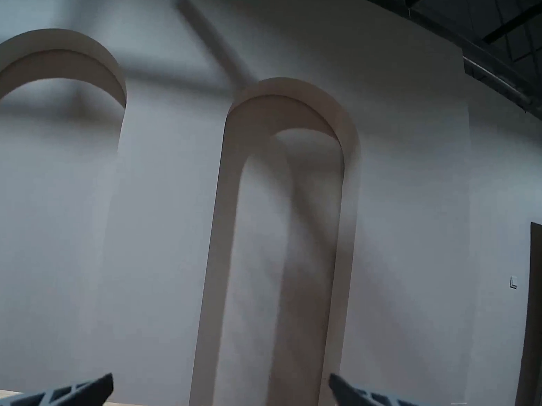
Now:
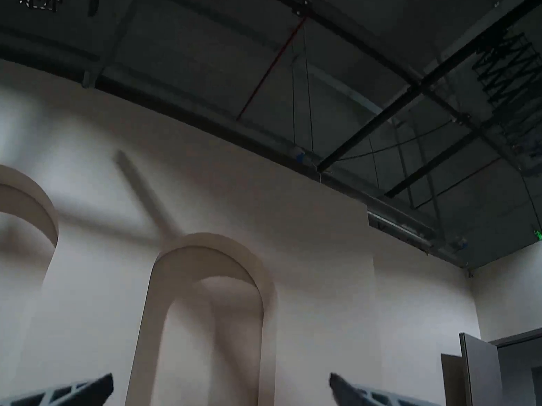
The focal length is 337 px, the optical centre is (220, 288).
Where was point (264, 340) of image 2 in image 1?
[344, 196]
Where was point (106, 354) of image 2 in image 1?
[188, 212]
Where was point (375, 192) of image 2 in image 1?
[470, 36]
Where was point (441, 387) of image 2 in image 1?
[527, 259]
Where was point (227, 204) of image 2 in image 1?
[304, 44]
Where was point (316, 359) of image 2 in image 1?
[398, 221]
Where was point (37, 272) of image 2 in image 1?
[111, 137]
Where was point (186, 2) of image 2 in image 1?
out of view
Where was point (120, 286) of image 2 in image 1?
[194, 142]
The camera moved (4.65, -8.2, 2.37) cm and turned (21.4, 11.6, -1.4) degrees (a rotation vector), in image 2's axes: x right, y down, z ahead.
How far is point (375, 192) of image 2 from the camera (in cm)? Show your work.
In image 1: (470, 36)
Lens distortion: too large to triangulate
Estimated depth: about 307.2 cm
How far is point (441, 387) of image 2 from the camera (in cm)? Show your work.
In image 1: (527, 259)
Lens distortion: too large to triangulate
Estimated depth: about 273.7 cm
